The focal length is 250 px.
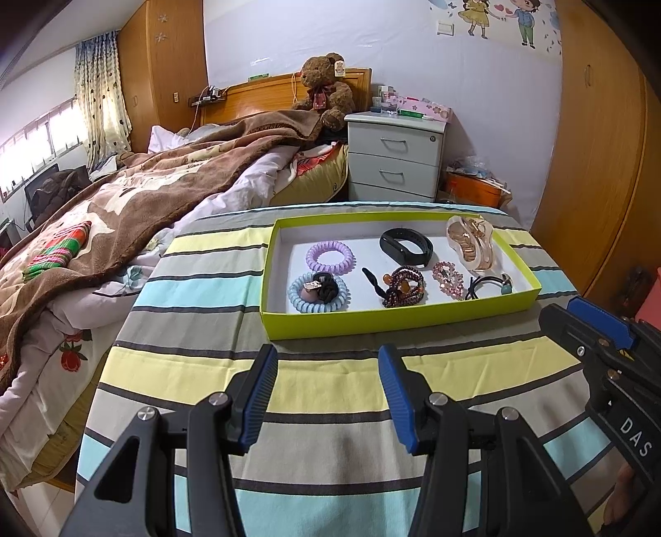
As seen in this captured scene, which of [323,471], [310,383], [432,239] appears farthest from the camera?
[432,239]

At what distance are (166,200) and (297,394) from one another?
0.640 m

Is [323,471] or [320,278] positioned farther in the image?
[320,278]

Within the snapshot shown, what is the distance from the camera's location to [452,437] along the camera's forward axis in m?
0.057

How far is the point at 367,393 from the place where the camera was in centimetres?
17.0

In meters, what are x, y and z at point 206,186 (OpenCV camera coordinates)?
(-0.367, -0.299, 0.671)

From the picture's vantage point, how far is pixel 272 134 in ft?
2.864

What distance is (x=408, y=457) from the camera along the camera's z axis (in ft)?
0.435

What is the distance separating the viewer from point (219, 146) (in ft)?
3.081

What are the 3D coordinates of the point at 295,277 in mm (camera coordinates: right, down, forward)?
(-33, -7, 261)

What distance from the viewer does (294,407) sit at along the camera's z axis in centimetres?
16.4

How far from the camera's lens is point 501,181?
107.3 centimetres

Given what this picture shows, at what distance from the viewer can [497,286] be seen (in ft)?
0.794

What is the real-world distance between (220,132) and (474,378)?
140.9cm

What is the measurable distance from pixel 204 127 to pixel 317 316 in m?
1.957

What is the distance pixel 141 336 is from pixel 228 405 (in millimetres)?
203

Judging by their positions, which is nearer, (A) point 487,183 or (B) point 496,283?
(B) point 496,283
